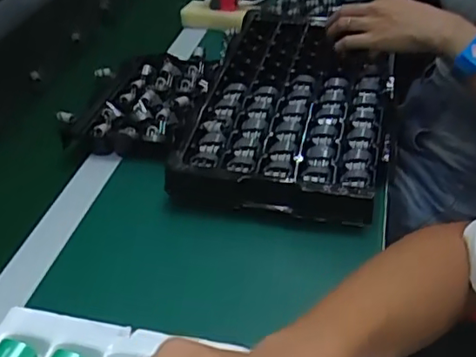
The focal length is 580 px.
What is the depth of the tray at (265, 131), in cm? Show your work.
Edges: (188, 122), (389, 154)
Actual span ≈ 23.0 cm
Span in pixels = √((389 − 188)² + (154 − 122)²) = 204 px
Distance = focal length × actual span ÷ span in pixels = 580 × 23.0 ÷ 204 = 65.4 cm
